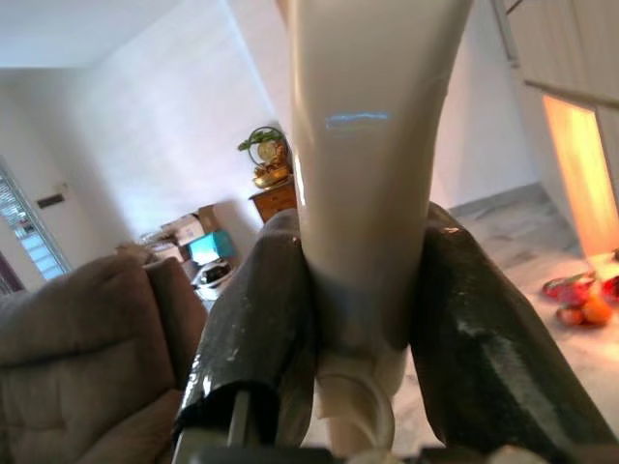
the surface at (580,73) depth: 106.7 cm.
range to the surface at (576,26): 99.1 cm.
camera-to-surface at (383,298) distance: 6.7 cm.
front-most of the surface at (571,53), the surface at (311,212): The surface at (311,212).
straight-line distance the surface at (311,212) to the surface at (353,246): 0.9 cm.
